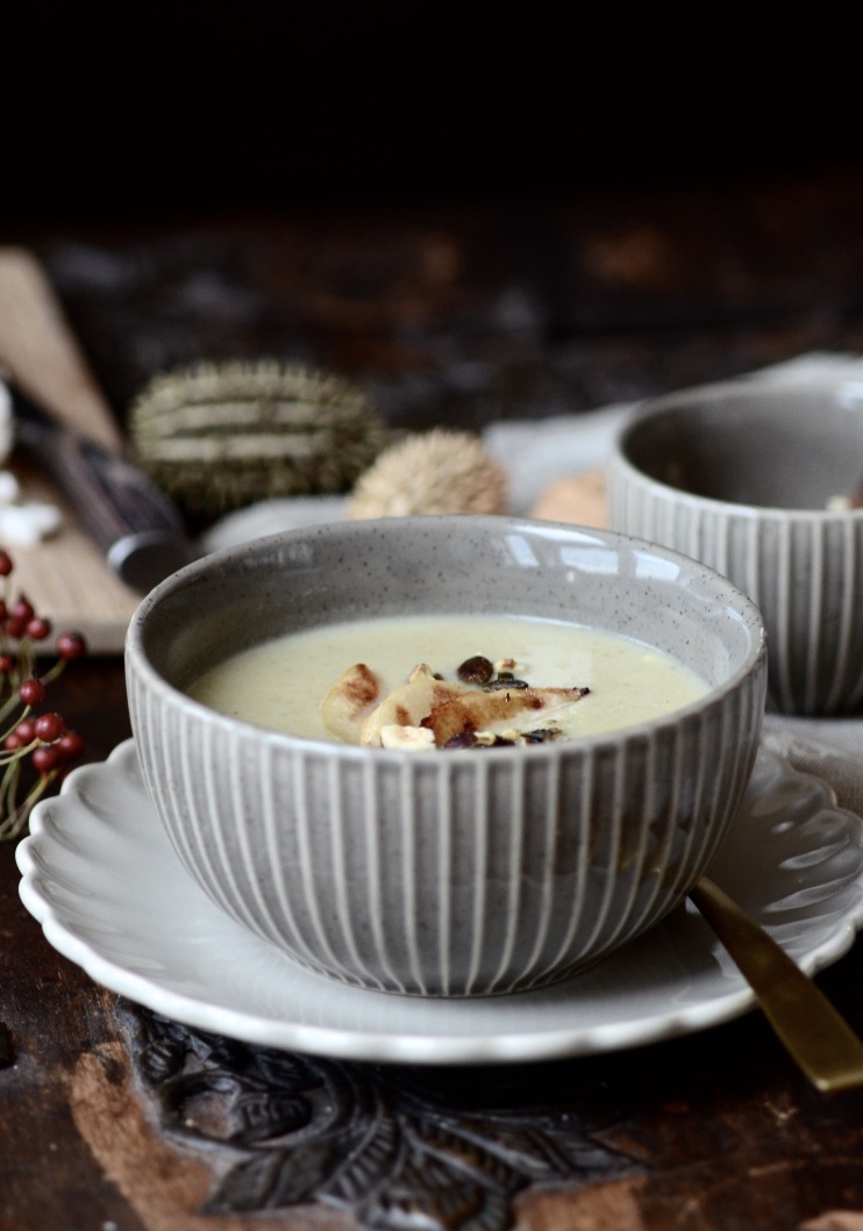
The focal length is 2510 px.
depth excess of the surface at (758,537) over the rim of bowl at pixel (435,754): 17 cm
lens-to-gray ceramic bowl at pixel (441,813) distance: 52 cm
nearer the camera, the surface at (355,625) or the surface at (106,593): the surface at (355,625)
